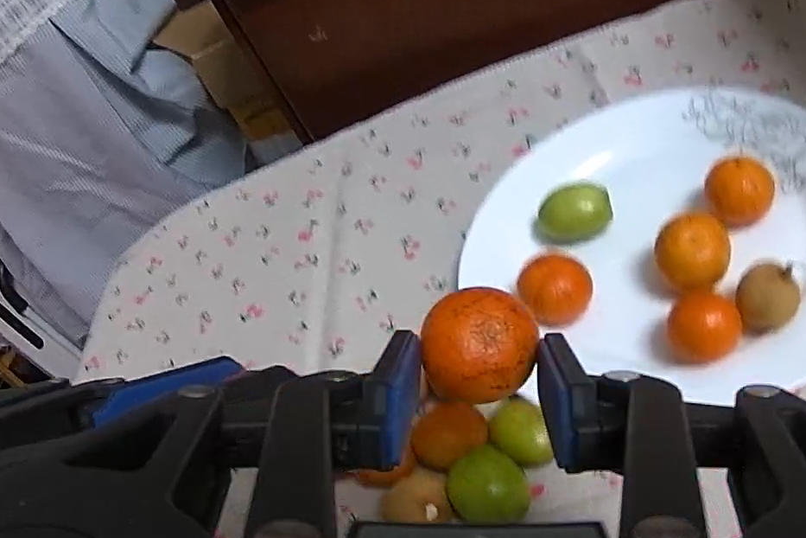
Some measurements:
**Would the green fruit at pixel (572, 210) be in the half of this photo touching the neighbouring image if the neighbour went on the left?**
no

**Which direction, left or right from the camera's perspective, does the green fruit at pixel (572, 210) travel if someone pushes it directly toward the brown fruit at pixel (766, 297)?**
right

